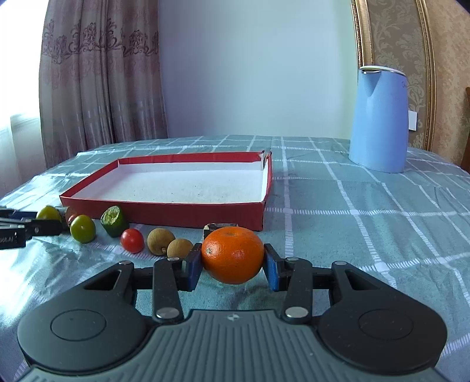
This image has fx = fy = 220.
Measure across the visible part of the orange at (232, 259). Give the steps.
Real size ≈ 3.6 cm
Opposite edges: (230, 284), (235, 224)
Size in pixels = √((235 − 230)² + (284 − 224)²) = 60 px
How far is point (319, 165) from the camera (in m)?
0.43
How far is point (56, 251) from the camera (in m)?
0.20
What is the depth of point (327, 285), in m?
0.09
